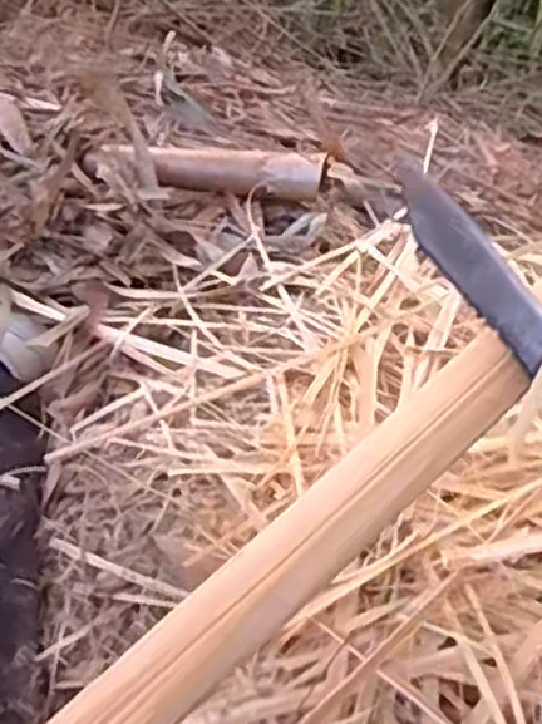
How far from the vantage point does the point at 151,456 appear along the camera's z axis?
903mm

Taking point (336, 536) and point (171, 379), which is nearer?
point (336, 536)

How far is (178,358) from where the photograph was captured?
99.1 cm

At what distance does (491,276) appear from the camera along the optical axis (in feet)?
1.528

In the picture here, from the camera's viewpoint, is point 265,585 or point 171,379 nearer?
point 265,585

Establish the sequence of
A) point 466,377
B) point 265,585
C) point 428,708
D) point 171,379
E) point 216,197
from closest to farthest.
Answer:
point 265,585 < point 466,377 < point 428,708 < point 171,379 < point 216,197

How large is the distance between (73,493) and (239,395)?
0.198 m

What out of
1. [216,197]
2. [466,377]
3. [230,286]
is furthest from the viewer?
[216,197]

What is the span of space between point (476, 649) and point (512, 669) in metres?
0.032

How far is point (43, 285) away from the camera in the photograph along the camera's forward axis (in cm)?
108.1

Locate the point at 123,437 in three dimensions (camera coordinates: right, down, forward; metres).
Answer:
(-0.154, 0.077, 0.921)

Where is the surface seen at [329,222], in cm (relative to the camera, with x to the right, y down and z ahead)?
(8.5, -20.4, 125.8)

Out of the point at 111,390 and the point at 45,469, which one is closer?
the point at 45,469

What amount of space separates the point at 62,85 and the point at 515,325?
1362 millimetres

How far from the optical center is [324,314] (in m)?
1.085

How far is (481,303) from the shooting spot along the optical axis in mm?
455

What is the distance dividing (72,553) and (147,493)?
9.1 cm

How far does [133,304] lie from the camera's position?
1094mm

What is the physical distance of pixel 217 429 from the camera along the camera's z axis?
92.2cm

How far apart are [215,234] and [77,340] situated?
1.090 feet

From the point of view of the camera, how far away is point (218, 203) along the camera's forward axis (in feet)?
4.402

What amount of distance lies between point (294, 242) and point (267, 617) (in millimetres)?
898

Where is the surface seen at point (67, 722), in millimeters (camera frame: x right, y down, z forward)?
(-86, 151, 384)
